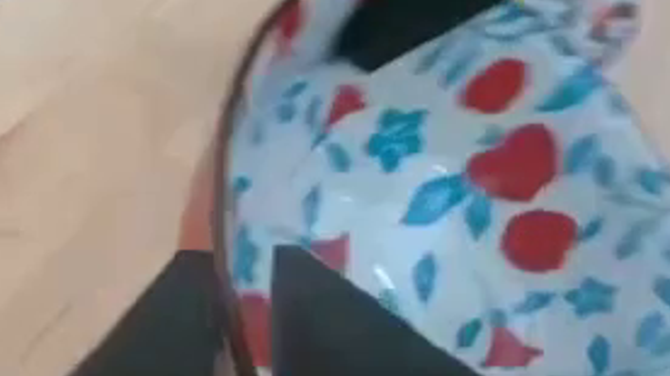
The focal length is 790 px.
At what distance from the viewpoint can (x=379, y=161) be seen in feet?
0.526

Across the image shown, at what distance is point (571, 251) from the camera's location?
17.4cm

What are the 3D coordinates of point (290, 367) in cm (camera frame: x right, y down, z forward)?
(-0.6, 2.1, 9.4)

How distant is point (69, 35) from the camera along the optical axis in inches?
11.72

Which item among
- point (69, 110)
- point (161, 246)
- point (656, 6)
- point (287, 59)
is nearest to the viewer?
point (287, 59)

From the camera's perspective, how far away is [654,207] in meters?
0.175

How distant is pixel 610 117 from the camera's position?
17.6 cm

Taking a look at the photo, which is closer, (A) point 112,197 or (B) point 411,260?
(B) point 411,260

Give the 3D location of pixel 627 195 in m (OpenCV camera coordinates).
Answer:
(0.058, 0.001, 0.176)

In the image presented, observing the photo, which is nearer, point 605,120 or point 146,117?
point 605,120

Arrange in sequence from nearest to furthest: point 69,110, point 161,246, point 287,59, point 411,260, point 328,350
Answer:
point 328,350
point 287,59
point 411,260
point 161,246
point 69,110

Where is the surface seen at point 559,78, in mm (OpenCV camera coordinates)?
(45, -23, 173)

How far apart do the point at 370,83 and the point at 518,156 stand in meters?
0.038

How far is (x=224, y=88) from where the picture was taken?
296 mm

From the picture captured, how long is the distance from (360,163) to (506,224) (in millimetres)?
35

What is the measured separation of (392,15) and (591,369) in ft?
0.264

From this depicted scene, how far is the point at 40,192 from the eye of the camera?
0.249 m

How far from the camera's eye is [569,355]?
0.169m

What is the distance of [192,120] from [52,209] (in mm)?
64

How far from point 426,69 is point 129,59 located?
0.546 ft

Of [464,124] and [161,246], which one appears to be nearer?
[464,124]

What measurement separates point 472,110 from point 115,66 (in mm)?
169

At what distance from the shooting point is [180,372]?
6.9 centimetres
